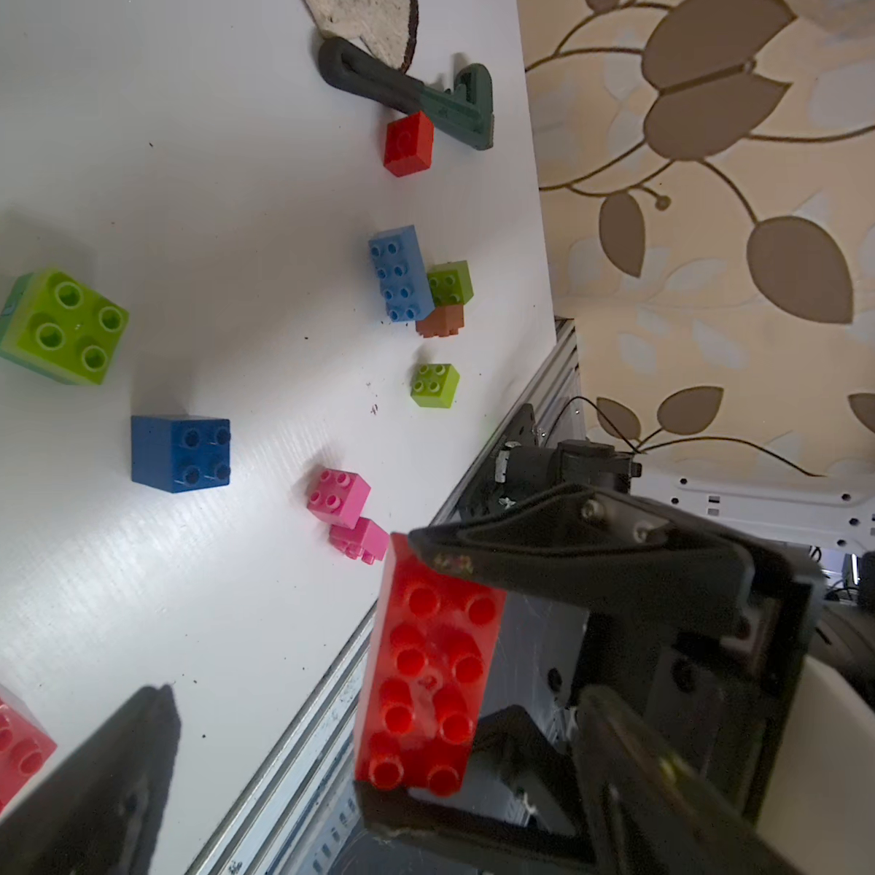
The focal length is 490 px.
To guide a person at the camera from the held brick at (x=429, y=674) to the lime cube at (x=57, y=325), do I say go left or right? Left.
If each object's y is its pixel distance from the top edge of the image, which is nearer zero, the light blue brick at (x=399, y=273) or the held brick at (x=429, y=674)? The light blue brick.
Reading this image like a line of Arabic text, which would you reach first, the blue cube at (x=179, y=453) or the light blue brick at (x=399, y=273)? The light blue brick.
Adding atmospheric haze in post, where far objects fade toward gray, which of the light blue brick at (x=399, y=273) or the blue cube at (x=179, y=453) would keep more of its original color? The blue cube.
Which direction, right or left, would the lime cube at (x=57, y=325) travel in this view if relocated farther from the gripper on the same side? Left.
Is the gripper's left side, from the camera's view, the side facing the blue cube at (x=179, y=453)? Yes.
